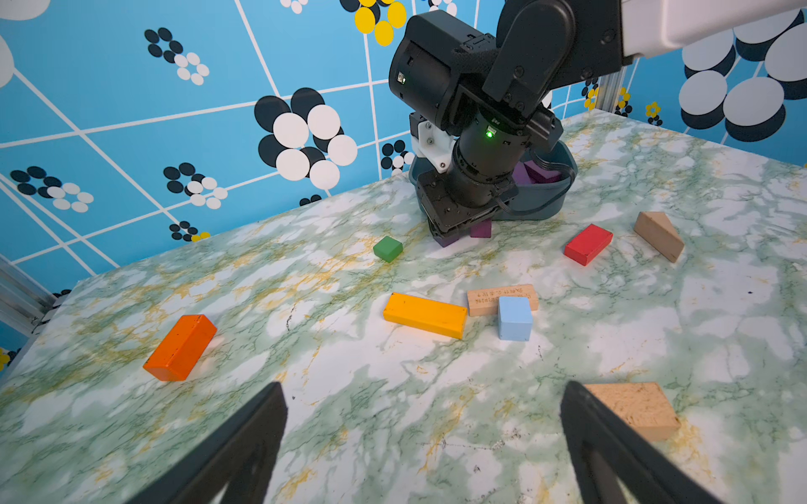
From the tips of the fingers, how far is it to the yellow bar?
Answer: approximately 0.214 meters
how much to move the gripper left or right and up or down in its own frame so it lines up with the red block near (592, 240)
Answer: 0.225 meters right, then 0.081 meters down
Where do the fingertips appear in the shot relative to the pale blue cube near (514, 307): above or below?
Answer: below
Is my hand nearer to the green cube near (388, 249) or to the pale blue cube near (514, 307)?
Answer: the pale blue cube
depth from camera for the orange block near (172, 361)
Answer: approximately 0.291 meters
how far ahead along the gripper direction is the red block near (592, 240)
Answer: approximately 0.259 meters
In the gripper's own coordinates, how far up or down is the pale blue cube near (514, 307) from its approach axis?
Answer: 0.103 meters down
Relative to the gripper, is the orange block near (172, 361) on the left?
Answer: yes
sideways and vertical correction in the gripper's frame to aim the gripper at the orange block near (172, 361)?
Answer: 0.252 meters left, then 0.151 meters down
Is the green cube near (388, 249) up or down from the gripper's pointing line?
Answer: down
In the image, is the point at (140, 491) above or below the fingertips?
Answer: below
